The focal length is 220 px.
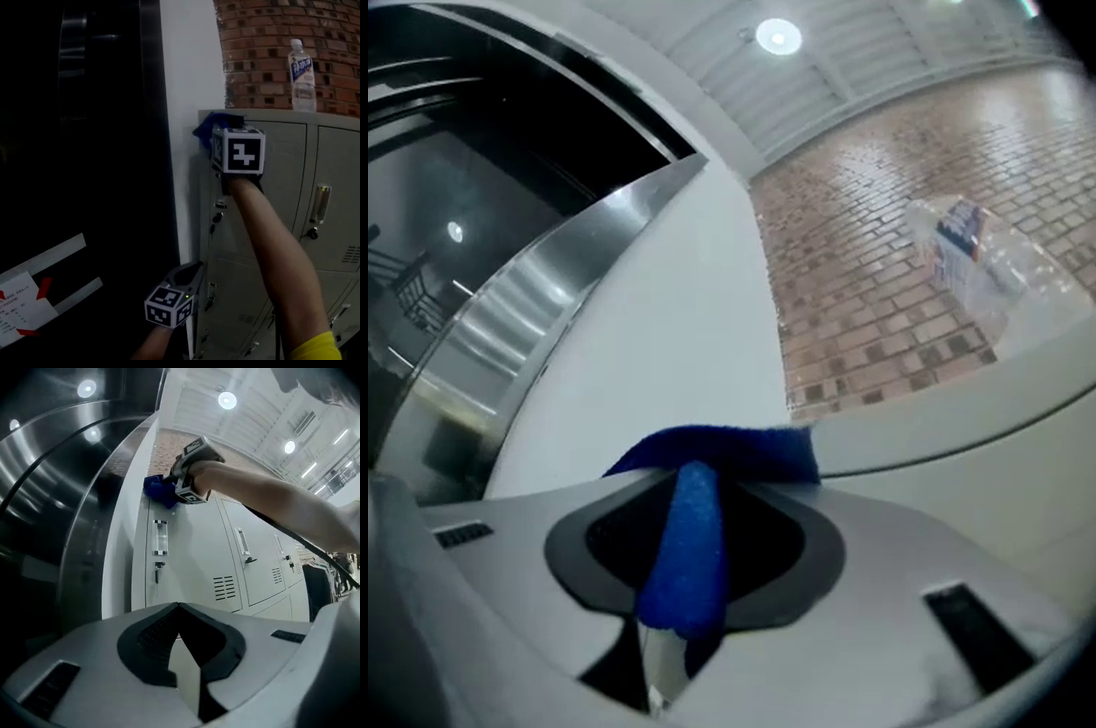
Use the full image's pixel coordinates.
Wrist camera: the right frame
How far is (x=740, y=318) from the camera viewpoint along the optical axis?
1.767 feet

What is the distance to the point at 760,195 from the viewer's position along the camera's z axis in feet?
5.850

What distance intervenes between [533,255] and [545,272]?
0.072 feet

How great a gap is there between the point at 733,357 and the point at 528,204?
616 millimetres

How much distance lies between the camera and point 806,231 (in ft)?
3.276

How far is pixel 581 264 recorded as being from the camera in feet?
0.592

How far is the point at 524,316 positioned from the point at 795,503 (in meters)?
0.212

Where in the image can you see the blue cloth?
(692, 535)

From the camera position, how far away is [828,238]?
0.858 m

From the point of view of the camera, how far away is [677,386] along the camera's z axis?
0.925 ft

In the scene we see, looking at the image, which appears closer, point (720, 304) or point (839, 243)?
point (720, 304)

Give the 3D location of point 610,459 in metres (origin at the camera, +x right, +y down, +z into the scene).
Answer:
(-0.110, 0.090, 0.173)

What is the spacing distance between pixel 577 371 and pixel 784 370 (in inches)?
23.11

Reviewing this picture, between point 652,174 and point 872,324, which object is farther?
point 872,324

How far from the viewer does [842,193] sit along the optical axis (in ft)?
3.170

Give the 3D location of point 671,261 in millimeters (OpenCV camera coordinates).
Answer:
(-105, -185, 357)

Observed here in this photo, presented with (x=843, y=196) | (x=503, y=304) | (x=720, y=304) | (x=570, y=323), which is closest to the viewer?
(x=503, y=304)

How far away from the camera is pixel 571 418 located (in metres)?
0.153
